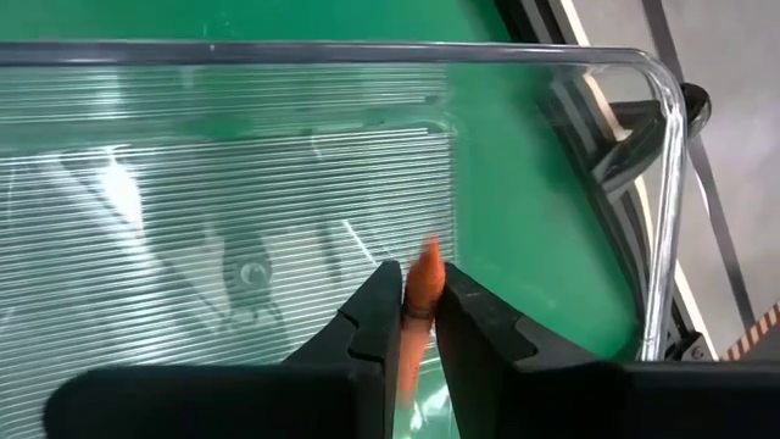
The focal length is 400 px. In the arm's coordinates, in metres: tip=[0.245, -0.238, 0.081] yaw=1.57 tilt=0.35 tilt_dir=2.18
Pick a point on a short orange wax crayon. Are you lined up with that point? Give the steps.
Short orange wax crayon: pixel (419, 293)
Where the gripper would land: (357, 226)
Gap right in the image ≈ -0.007 m (measured parallel to the ground, though from here the point appears right of the landing spot)
Gap up in the image ≈ 0.003 m
Image right, in the arm's axes = (cos(yaw), sin(yaw)) = (cos(1.57), sin(1.57)) = (0.001, 1.000)
Image up, in the arm's axes = (-sin(yaw), cos(yaw)) = (-1.000, 0.001)
Move = gap right × image right + gap up × image up = -0.007 × (0.001, 1.000) + 0.003 × (-1.000, 0.001) = (-0.003, -0.007) m
Target = tip + move = (0.245, -0.238) + (-0.003, -0.007) = (0.242, -0.245) m
Length of the move = √((-0.003)² + (-0.007)²) = 0.008 m
Lined up (within 0.02 m)? 0.008 < 0.02, so yes
